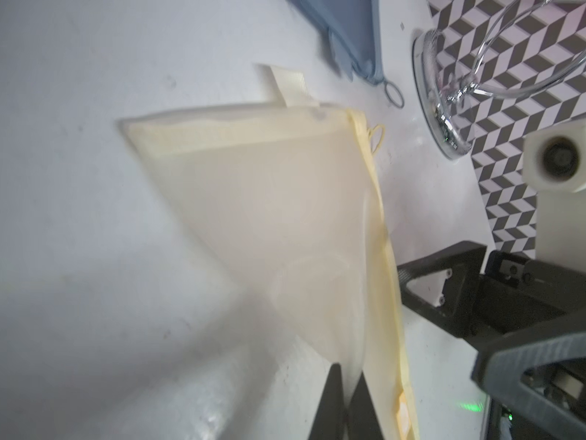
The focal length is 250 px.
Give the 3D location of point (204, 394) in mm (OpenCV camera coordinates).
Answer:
(-29, 55, 85)

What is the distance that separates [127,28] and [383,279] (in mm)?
160

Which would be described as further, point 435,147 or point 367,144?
point 435,147

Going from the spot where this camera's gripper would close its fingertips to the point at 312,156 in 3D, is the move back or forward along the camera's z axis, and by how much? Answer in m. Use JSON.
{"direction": "forward", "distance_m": 0.040}

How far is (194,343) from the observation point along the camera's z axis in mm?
85

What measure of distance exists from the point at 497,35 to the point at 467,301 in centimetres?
41.1

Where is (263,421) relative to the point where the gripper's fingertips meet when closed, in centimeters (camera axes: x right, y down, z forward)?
(-2.3, 2.0, 0.2)

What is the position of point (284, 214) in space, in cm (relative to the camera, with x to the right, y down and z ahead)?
(-0.3, -0.2, 11.4)

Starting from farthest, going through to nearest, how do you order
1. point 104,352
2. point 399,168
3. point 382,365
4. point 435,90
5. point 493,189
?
point 493,189 > point 435,90 > point 399,168 > point 382,365 > point 104,352

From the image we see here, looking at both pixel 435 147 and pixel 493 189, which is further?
pixel 493 189

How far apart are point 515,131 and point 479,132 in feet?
0.17

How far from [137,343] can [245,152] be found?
7.2 cm

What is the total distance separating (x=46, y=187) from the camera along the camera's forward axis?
71 mm

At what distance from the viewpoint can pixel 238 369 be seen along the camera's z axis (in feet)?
0.31

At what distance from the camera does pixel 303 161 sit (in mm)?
128

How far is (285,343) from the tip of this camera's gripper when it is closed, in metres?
0.02

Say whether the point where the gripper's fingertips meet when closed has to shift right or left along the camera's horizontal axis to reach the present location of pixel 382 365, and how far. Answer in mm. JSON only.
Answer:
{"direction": "right", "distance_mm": 43}

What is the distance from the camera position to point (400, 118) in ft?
0.74

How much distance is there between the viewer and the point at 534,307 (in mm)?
123

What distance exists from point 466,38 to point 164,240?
514 mm

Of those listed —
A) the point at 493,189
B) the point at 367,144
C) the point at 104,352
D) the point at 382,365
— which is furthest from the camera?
the point at 493,189

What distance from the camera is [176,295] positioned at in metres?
0.08

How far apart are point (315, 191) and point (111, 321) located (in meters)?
0.09

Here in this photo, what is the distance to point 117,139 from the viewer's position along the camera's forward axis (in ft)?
0.27

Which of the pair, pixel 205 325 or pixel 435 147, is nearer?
pixel 205 325

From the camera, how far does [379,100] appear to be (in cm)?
20.2

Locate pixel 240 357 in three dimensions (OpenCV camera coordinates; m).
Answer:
(-0.019, 0.049, 0.095)
